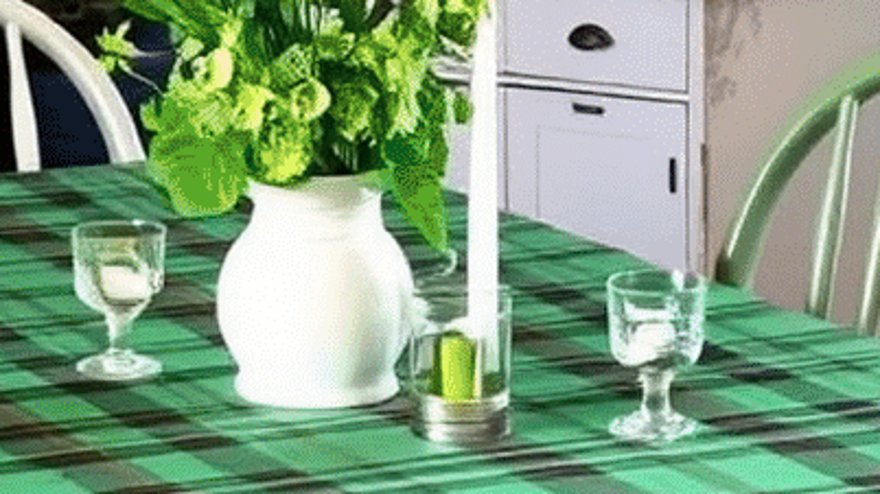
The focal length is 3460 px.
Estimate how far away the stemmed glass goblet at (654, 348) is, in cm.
247.5
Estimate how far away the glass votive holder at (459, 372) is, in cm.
245.7
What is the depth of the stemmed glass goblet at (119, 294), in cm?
262.5
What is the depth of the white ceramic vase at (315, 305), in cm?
253.7
